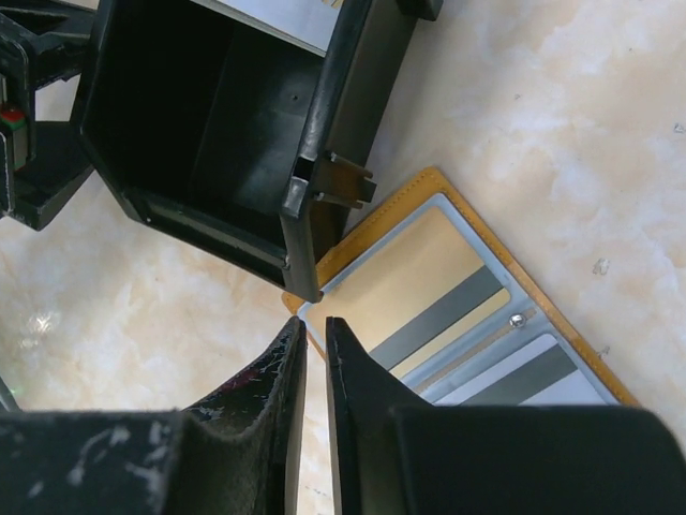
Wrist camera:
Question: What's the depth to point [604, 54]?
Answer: 7.8 inches.

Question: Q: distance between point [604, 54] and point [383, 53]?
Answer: 3.7 inches.

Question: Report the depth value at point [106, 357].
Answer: 11.7 inches.

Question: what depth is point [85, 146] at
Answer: 7.9 inches.

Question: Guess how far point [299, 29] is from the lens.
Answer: 7.3 inches.

